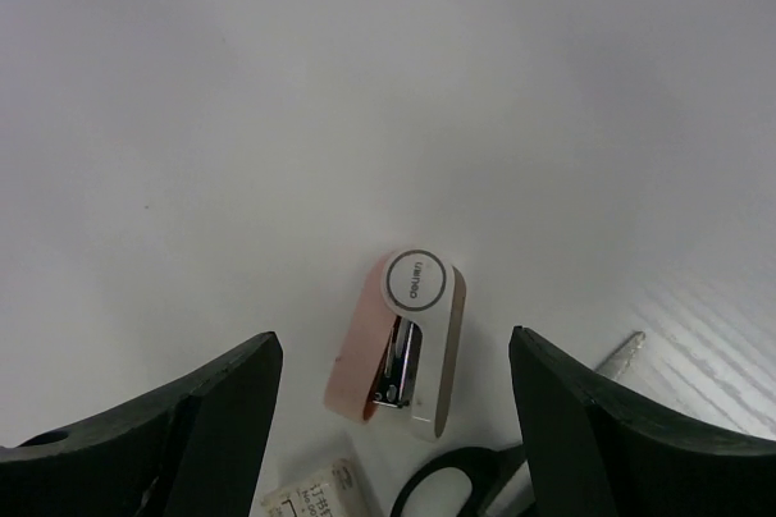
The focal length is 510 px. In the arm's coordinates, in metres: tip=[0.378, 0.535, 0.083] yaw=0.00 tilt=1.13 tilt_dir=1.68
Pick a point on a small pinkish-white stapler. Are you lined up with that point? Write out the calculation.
Small pinkish-white stapler: pixel (400, 348)
Going straight down, the gripper lands at: (415, 349)
Error right in the picture ≈ -0.006 m
Error up in the picture ≈ 0.001 m
Picture right, in the arm's axes = (cos(yaw), sin(yaw)) = (cos(0.00), sin(0.00)) = (1.000, 0.000)
Picture up, in the arm's axes = (-sin(yaw), cos(yaw)) = (0.000, 1.000)
Move = error right · picture right + error up · picture up = -0.006 · (1.000, 0.000) + 0.001 · (0.000, 1.000) = (-0.006, 0.001) m
New position = tip + move = (0.378, 0.535) + (-0.006, 0.001) = (0.372, 0.536) m
Distance to move = √((-0.006)² + 0.001²) = 0.006 m
Lined up (within 0.02 m)? 0.006 < 0.02, so yes
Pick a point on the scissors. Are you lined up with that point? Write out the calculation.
Scissors: pixel (488, 469)
Going straight down, the gripper lands at: (415, 349)
Error right in the picture ≈ 0.022 m
Error up in the picture ≈ -0.041 m
Picture right, in the arm's axes = (cos(yaw), sin(yaw)) = (cos(0.00), sin(0.00)) = (1.000, 0.000)
Picture up, in the arm's axes = (-sin(yaw), cos(yaw)) = (0.000, 1.000)
Move = error right · picture right + error up · picture up = 0.022 · (1.000, 0.000) + (-0.041) · (0.000, 1.000) = (0.022, -0.041) m
New position = tip + move = (0.378, 0.535) + (0.022, -0.041) = (0.400, 0.494) m
Distance to move = √(0.022² + (-0.041)²) = 0.047 m
Lined up (within 0.02 m)? 0.047 ≥ 0.02, so no
